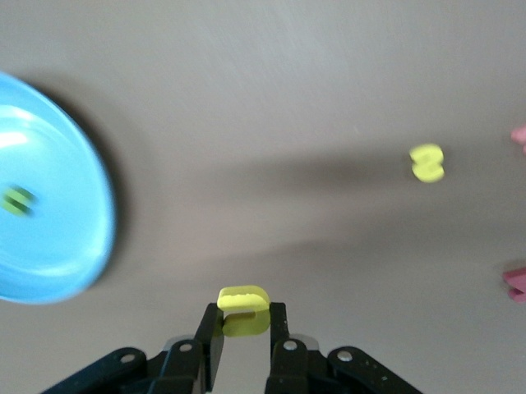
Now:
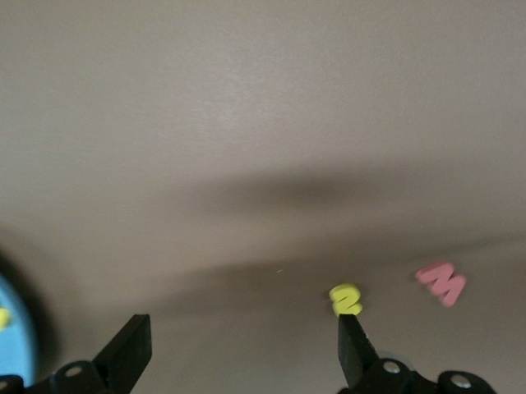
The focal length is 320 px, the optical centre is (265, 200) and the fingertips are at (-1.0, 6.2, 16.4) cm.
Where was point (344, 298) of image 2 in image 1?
[425, 159]
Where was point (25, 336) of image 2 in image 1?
[107, 195]
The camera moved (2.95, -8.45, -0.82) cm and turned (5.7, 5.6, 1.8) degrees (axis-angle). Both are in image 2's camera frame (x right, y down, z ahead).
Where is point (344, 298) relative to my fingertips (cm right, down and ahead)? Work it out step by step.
Match in image 1: (425, 159)
Lens distortion: small
With the camera's turn undone = (425, 159) rotated by (-5.7, -5.6, -1.8) degrees = (386, 188)
Shift in y = 188 - 298 = -110 px
Pixels from centre = 188 - 200 = -12 px
Depth = (focal length * move down - pixels from centre * move ahead) / shift = (320 * (-8.45) - (-12) * (-0.82)) / (-110) = (-2704 - 9.84) / (-110) = -2713.84 / (-110) = 24.7 cm
Right of the camera = (x - centre x) * depth / focal length = (344 - 265) * 24.7 / 320 = 6.1 cm
Down from the camera = (y - centre y) * depth / focal length = (298 - 200) * 24.7 / 320 = 7.6 cm
From the fingertips = (right, down, depth) - fingertips = (6.1, 7.6, 24.7) - (-1.0, 6.2, 16.4) = (7.1, 1.4, 8.3) cm
Is that point where the fingertips would close? no
